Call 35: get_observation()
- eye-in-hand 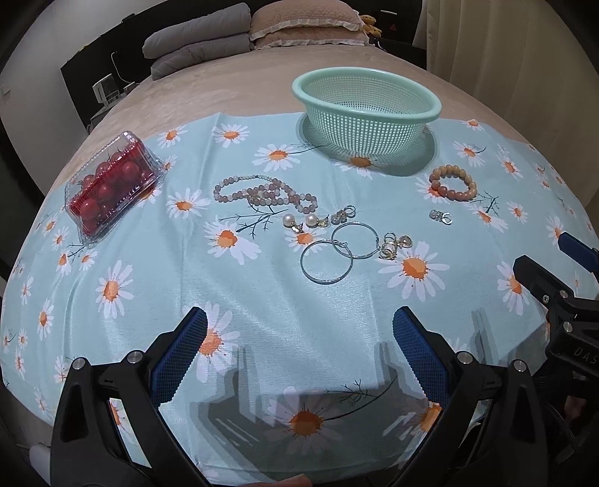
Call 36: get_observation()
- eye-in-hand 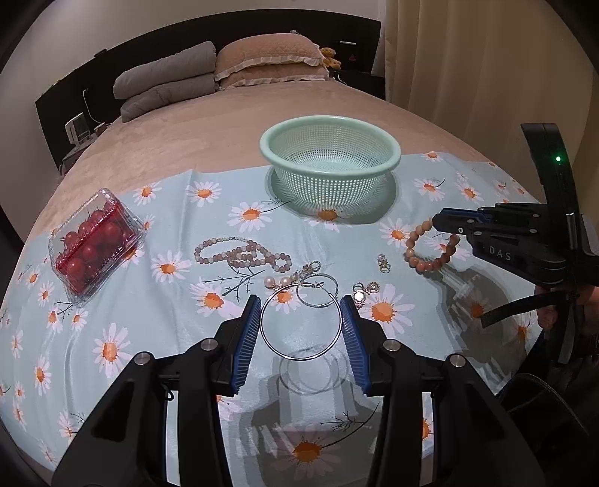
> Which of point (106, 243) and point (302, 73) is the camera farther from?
point (302, 73)
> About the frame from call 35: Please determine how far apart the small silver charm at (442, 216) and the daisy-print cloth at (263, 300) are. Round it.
21 centimetres
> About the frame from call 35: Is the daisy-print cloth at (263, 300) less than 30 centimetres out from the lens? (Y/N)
Y
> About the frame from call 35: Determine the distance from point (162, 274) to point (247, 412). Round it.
14 centimetres
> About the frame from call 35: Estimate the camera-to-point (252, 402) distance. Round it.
14 centimetres
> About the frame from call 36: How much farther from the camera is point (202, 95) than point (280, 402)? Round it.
87 centimetres
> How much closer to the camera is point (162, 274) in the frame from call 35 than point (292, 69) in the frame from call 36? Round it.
91 centimetres
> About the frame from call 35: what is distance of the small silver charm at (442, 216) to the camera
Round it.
22 centimetres
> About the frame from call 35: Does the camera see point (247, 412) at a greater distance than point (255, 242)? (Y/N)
N
